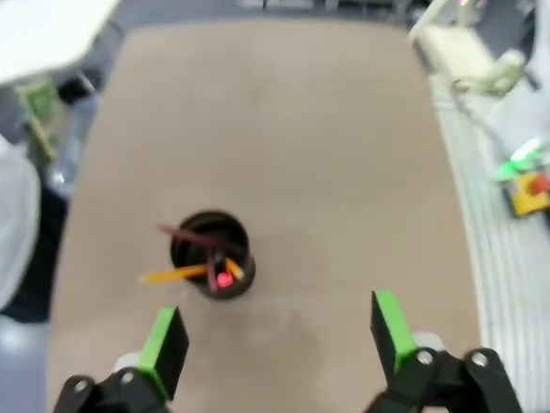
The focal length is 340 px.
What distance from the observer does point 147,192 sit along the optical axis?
0.480 m

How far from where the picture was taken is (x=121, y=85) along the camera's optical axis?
1.884 ft

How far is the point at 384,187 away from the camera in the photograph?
0.483 meters

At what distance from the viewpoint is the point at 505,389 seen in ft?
0.233

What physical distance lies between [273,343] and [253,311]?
0.047 m

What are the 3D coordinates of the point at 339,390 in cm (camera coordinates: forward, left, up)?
(37.1, -7.8, -22.3)

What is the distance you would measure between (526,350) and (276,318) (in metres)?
0.507

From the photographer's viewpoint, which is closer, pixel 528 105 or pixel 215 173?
pixel 215 173

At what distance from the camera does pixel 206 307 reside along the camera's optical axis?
0.414 metres

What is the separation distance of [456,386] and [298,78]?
22.17 inches

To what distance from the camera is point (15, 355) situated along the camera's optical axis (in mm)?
1177

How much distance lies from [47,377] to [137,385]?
427mm

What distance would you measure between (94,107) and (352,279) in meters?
1.621

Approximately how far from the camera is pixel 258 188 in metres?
0.482

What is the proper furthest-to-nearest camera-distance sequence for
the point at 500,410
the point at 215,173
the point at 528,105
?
the point at 528,105, the point at 215,173, the point at 500,410

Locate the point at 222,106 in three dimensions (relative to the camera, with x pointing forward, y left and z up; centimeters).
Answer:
(54.6, 8.5, 16.4)

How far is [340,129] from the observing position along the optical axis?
1.724 ft

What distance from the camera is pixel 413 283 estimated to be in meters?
0.424

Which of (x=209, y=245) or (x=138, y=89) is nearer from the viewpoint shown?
(x=209, y=245)

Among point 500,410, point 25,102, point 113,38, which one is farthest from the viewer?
point 113,38

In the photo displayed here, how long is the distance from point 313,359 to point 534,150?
0.635m

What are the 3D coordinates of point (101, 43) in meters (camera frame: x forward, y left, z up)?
(1.958, 1.181, 1.118)

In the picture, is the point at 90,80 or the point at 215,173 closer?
the point at 215,173
